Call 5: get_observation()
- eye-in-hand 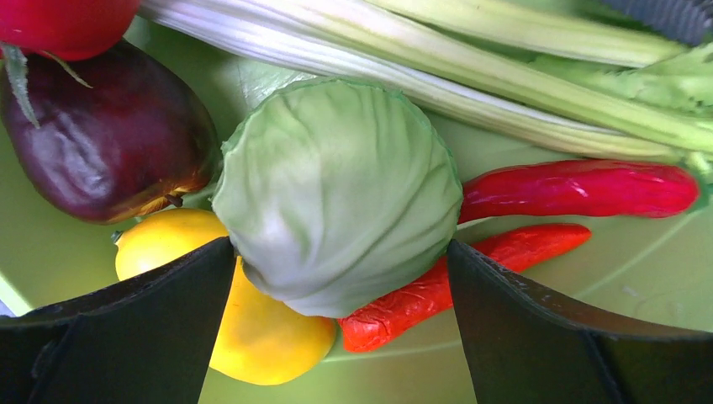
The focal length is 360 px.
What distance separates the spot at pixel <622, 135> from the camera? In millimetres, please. 167
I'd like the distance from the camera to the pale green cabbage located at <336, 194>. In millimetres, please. 114
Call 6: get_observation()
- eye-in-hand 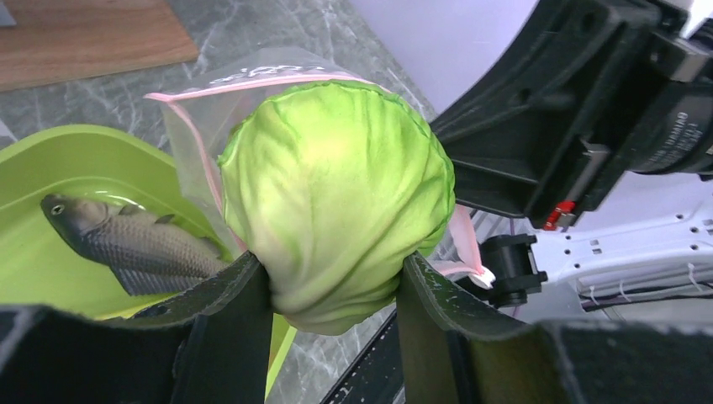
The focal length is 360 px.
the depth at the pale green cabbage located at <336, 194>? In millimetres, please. 109
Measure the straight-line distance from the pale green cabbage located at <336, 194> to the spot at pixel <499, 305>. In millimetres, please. 414
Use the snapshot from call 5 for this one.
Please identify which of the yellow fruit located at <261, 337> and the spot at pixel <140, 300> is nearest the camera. spot at pixel <140, 300>
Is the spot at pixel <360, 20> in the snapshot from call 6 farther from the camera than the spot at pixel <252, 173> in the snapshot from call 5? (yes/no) Yes.
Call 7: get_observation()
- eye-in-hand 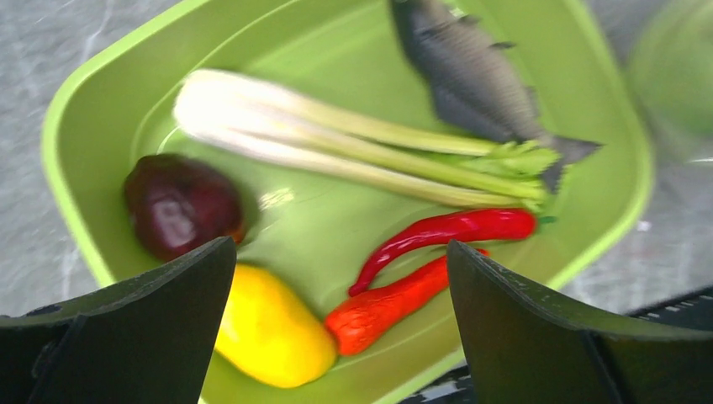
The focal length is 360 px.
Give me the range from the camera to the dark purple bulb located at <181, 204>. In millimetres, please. 223
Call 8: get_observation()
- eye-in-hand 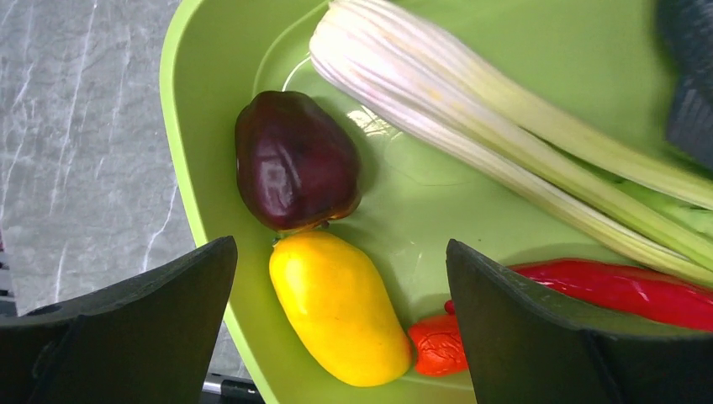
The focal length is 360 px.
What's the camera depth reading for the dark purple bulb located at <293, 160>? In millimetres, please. 184
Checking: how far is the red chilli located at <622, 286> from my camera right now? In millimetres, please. 205
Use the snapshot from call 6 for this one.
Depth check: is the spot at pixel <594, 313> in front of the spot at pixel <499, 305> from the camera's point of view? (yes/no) No.
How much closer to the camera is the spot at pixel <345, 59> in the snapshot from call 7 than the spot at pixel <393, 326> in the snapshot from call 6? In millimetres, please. 173
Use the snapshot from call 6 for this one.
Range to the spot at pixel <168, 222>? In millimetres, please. 352
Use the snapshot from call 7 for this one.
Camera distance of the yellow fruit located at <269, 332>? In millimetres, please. 244
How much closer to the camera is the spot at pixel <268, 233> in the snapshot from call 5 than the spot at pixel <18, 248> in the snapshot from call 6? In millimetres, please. 200
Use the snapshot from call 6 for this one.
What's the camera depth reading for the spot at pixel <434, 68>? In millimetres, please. 701
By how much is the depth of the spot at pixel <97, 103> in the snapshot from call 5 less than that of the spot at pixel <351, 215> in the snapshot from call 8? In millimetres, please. 131
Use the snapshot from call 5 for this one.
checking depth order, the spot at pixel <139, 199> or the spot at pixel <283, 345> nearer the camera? spot at pixel <139, 199>
